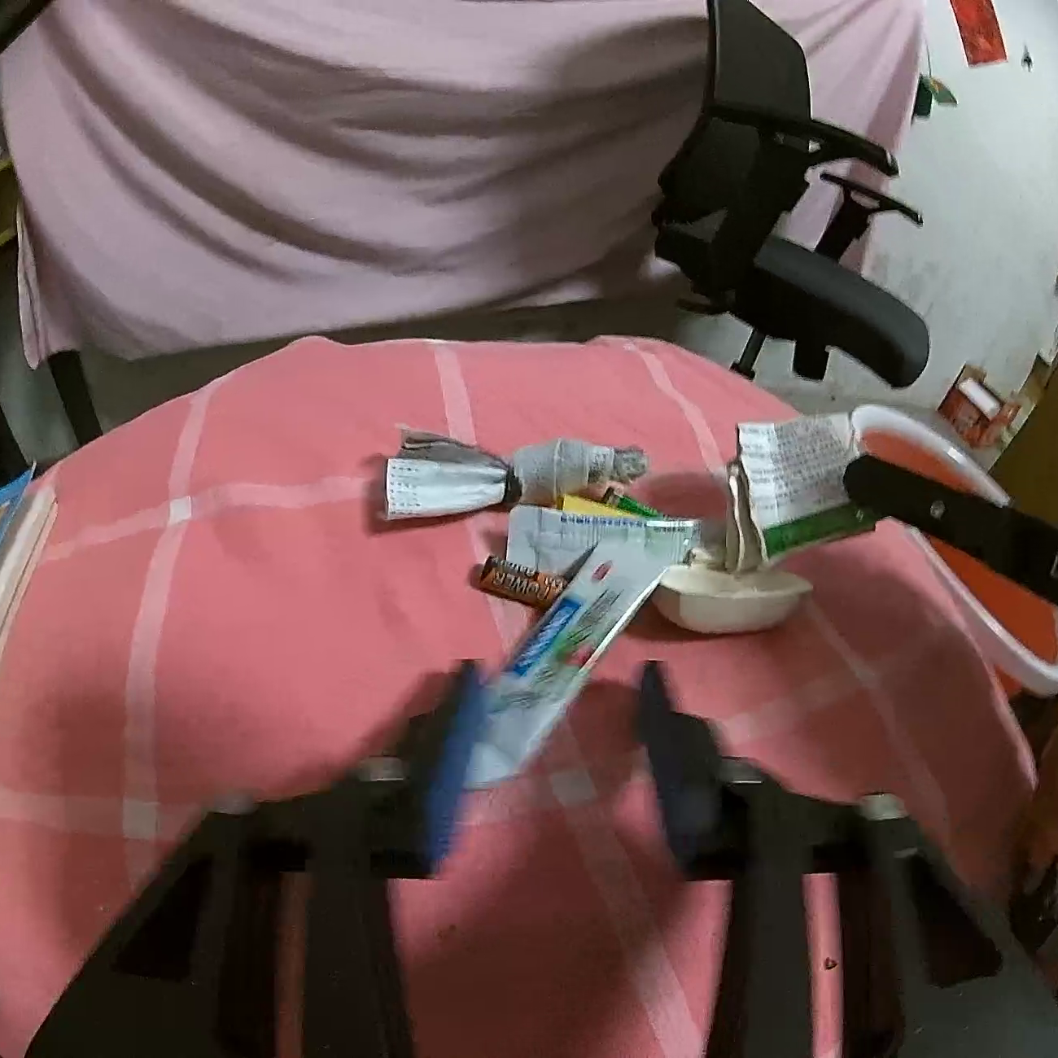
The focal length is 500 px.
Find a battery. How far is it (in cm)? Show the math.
Position in the image: (521, 583)
Endpoints: (477, 571), (556, 597)
Size in the image = √((556 - 477)² + (597 - 571)²) = 83 px
Actual size ≈ 2.4 cm
Distance from the camera = focal length × actual size / size in the image = 500 × 2.4 / 83 = 14.5 cm
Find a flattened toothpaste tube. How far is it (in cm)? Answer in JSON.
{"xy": [578, 644], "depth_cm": 12.2}
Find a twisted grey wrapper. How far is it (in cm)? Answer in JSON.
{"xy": [472, 481], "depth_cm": 14.9}
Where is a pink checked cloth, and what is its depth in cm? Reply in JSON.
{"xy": [268, 570], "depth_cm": 12.4}
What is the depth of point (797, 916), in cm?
4.2
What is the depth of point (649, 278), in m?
0.91
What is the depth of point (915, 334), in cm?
57.5
